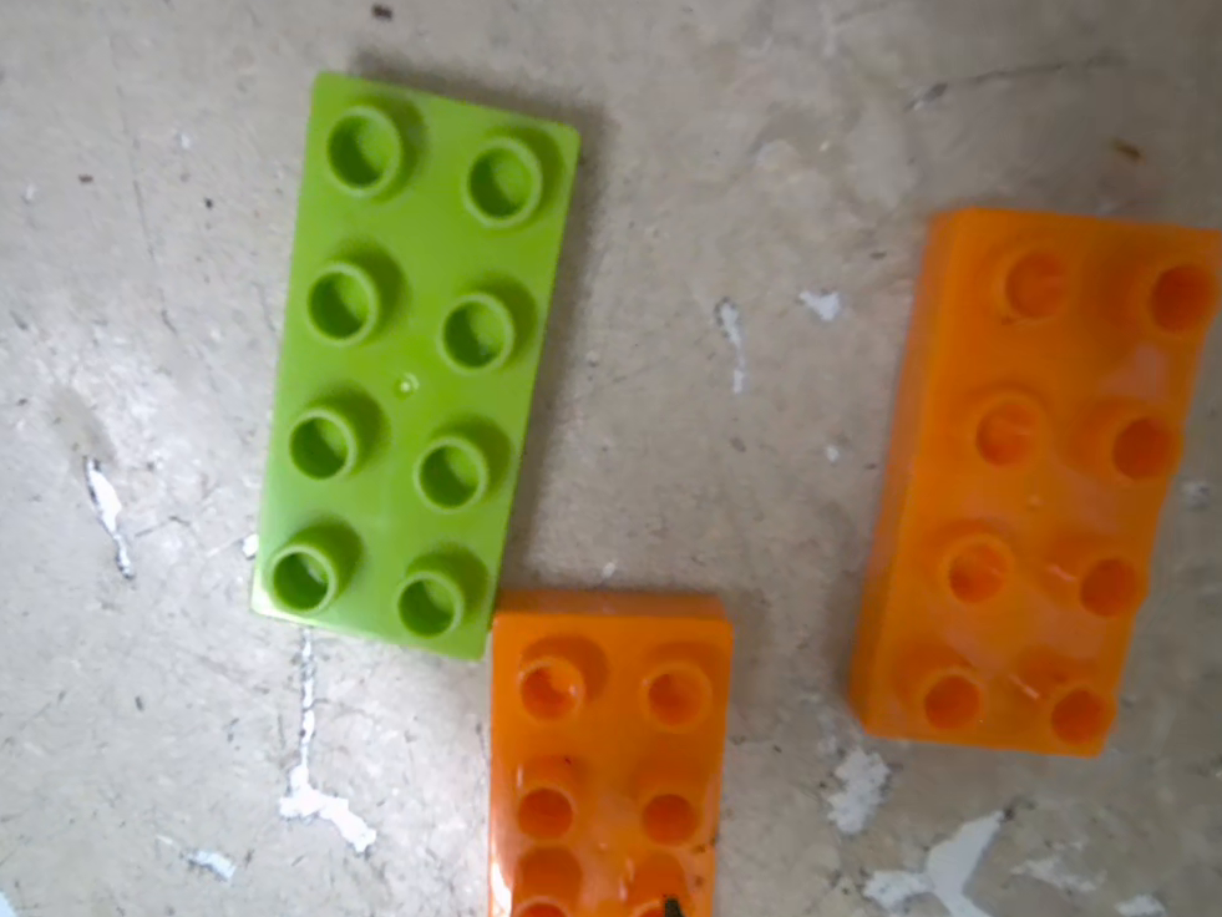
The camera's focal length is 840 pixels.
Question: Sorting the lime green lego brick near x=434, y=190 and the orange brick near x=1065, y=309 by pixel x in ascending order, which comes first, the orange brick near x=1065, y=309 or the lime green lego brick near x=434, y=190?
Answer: the lime green lego brick

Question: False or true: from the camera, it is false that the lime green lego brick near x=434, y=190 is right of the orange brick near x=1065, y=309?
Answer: true

